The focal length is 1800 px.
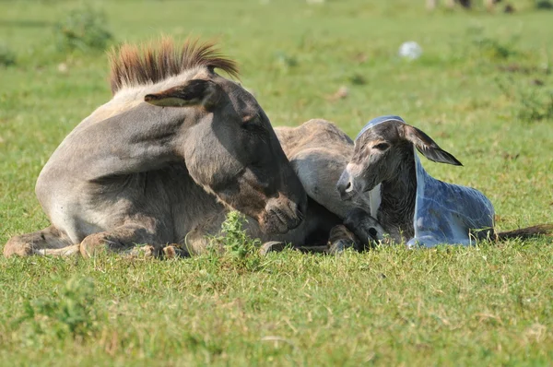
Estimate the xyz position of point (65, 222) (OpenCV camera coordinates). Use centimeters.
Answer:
(-161, 30, 1377)

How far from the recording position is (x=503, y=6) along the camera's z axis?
59.1 m

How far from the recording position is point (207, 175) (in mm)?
13102

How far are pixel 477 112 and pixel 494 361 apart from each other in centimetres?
1780

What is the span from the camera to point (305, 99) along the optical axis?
94.6 ft

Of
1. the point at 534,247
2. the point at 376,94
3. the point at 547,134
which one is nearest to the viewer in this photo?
the point at 534,247

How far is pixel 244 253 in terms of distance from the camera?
12.1m

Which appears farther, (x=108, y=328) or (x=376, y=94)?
(x=376, y=94)

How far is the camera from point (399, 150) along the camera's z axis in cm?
1334

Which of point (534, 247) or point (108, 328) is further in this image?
point (534, 247)

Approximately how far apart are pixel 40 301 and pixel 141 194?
4621 millimetres

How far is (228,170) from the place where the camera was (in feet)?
43.0

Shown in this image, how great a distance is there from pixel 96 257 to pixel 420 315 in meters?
3.49

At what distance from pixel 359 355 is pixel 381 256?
3855mm

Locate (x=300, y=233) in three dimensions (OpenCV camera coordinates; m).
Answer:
(0.19, 0.41, 14.62)

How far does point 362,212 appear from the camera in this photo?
14180 millimetres

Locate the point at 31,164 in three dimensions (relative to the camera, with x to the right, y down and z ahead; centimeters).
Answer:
(-275, -21, 2020)

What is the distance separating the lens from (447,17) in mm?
54375

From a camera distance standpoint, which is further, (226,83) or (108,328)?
(226,83)

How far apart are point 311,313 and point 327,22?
42.6 metres

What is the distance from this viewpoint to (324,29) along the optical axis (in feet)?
156

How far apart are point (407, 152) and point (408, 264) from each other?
160 centimetres

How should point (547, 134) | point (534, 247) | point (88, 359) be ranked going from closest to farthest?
point (88, 359)
point (534, 247)
point (547, 134)
